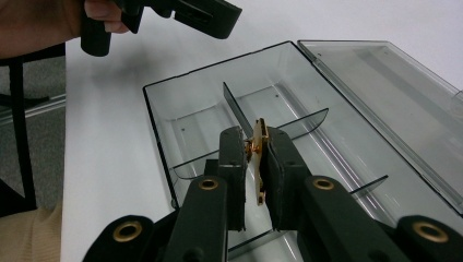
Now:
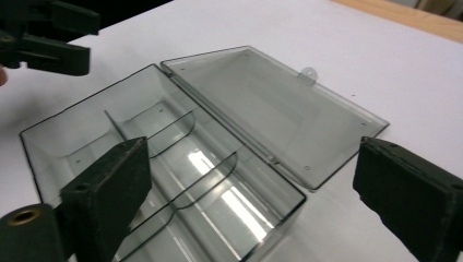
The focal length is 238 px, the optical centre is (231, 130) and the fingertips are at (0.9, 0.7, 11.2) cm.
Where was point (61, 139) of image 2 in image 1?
[170, 101]
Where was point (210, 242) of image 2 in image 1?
out of view
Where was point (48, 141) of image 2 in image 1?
[160, 101]
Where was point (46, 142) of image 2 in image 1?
[158, 101]
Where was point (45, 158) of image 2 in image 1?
[158, 118]
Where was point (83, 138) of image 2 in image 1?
[190, 105]
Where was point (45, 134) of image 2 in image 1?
[160, 93]
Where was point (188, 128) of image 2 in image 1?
[314, 125]
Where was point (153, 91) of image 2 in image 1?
[275, 71]
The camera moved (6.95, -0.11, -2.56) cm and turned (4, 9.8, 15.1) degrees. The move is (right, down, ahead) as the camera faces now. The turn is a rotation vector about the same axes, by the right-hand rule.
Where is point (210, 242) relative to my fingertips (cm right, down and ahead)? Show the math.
In image 1: out of view, so can't triangulate
Depth by eye ≈ 16.3 cm
Right of the camera = (x - centre x) × depth / focal length = (210 - 231) × 16.3 / 238 = -1.4 cm
Down from the camera = (y - centre y) × depth / focal length = (242 - 130) × 16.3 / 238 = 7.7 cm
From the fingertips = (right, down, depth) - fingertips = (-1.4, 7.7, 16.3) - (0.9, 0.7, 11.2) = (-2.3, 7.0, 5.1) cm
Would the fingertips close on that exact spot? no
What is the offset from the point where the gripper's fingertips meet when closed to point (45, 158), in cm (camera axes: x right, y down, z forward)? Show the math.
In image 1: (158, 118)
Lens distortion: small
With the camera's turn undone = (158, 118) rotated by (-4, -9.8, -15.1) degrees = (112, 161)
Disparity in x = 112 - 45 = 67 px
Pixels from centre = 112 - 231 = -119 px
Depth = (focal length × move right - pixels from centre × move ahead) / disparity = (238 × 6.95 - (-119) × (-2.56)) / 67 = (1654.1 - 304.64) / 67 = 1349.46 / 67 = 20.1 cm
Right of the camera ≈ -15.9 cm
Down from the camera ≈ 2.4 cm
From the fingertips = (right, down, depth) - fingertips = (-15.9, 2.4, 20.1) - (0.9, 0.7, 11.2) = (-16.8, 1.7, 8.9) cm
Would the fingertips close on that exact spot? no
